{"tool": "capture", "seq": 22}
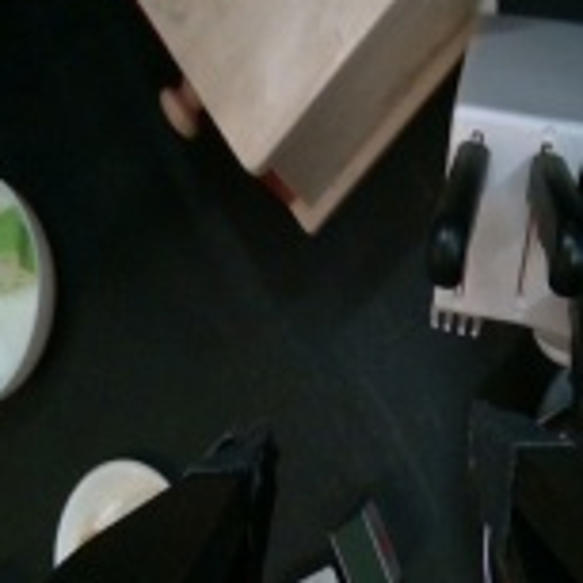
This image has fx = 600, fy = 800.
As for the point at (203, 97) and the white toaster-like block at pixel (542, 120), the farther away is the point at (203, 97).
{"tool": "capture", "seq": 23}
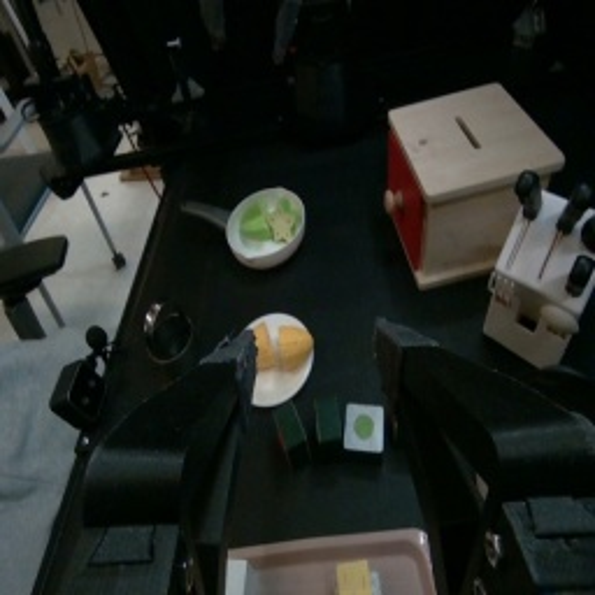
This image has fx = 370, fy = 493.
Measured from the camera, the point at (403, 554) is 30.7 centimeters away.
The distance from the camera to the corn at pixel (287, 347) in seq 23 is 41.0 centimeters.
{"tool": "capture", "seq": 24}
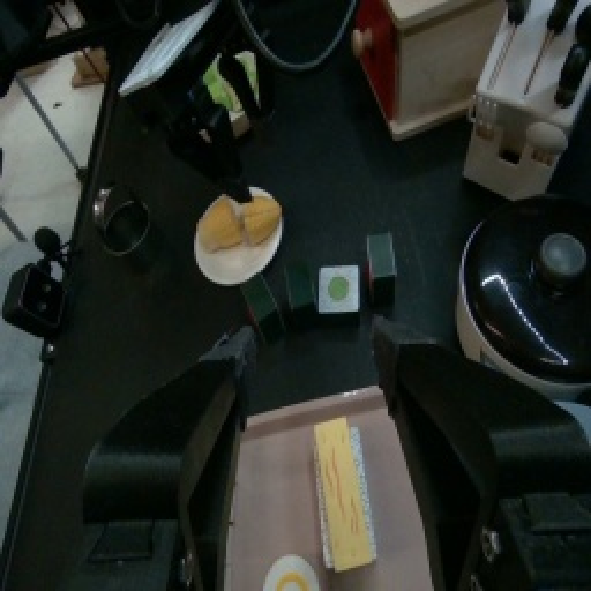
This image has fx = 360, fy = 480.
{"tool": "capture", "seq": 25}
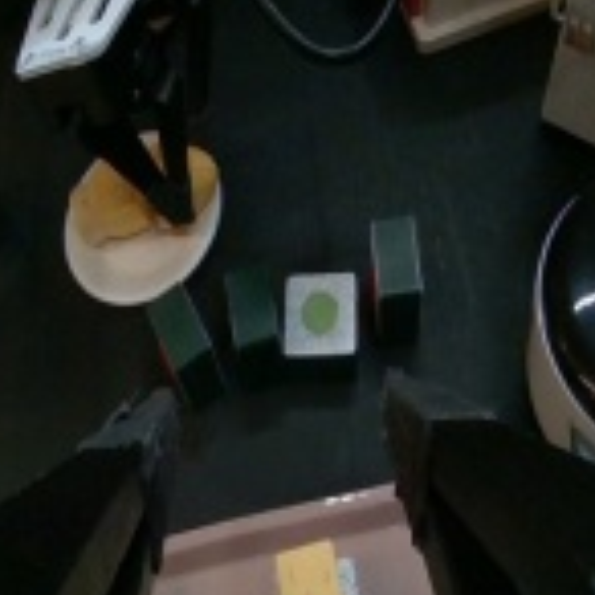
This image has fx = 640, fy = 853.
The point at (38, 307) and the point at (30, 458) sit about 7.5 centimeters from each other.
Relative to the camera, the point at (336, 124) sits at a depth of 41.2 centimeters.
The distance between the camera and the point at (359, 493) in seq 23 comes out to 34.1 centimeters.
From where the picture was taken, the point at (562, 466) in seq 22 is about 10.3 centimeters away.
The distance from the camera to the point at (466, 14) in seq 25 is 42.3 centimeters.
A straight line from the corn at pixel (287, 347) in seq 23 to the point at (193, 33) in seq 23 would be 53.9 centimeters long.
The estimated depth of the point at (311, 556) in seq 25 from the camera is 26.6 centimeters.
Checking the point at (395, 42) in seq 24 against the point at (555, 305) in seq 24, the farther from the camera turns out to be the point at (395, 42) in seq 24.
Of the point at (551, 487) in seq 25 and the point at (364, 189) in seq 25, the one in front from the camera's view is the point at (551, 487) in seq 25.
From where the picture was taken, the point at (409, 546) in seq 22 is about 34.0 centimeters away.
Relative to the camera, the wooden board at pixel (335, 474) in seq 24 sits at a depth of 25.3 centimeters.
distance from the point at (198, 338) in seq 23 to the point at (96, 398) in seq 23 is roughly 12.9 centimeters
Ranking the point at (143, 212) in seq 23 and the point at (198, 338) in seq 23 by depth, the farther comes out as the point at (143, 212) in seq 23.
